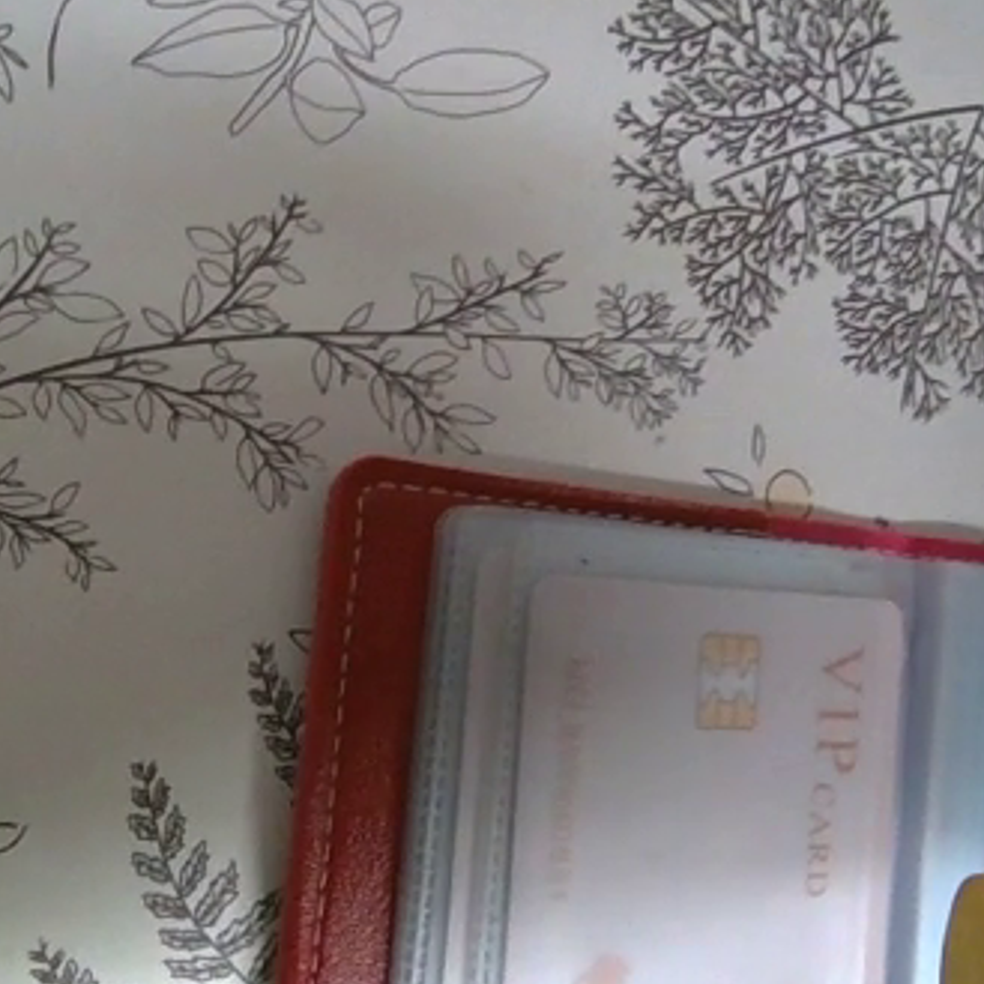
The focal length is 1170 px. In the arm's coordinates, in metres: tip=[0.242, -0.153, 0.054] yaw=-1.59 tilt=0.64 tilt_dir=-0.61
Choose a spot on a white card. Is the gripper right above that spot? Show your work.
White card: pixel (707, 743)
Where the gripper would land: (329, 828)
Error right in the image: about 0.046 m
Error up in the image: about 0.007 m
Image right, in the arm's axes = (cos(yaw), sin(yaw)) = (cos(-1.59), sin(-1.59)) = (-0.019, -1.000)
Image up, in the arm's axes = (-sin(yaw), cos(yaw)) = (1.000, -0.019)
Move = error right * image right + error up * image up = 0.046 * (-0.019, -1.000) + 0.007 * (1.000, -0.019) = (0.006, -0.046) m
Target = tip + move = (0.242, -0.153) + (0.006, -0.046) = (0.248, -0.199) m
Distance to move = sqrt(0.006^2 + (-0.046)^2) = 0.046 m
Lined up (within 0.02 m)? 0.046 >= 0.02, so no
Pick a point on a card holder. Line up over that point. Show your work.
Card holder: pixel (348, 910)
Where the gripper would land: (329, 828)
Error right in the image: about 0.002 m
Error up in the image: about -0.009 m
Image right, in the arm's axes = (cos(yaw), sin(yaw)) = (cos(-1.59), sin(-1.59)) = (-0.019, -1.000)
Image up, in the arm's axes = (-sin(yaw), cos(yaw)) = (1.000, -0.019)
Move = error right * image right + error up * image up = 0.002 * (-0.019, -1.000) + (-0.009) * (1.000, -0.019) = (-0.009, -0.002) m
Target = tip + move = (0.242, -0.153) + (-0.009, -0.002) = (0.233, -0.155) m
Distance to move = sqrt((-0.009)^2 + (-0.002)^2) = 0.009 m
Lined up already (within 0.02 m)? 0.009 < 0.02, so yes
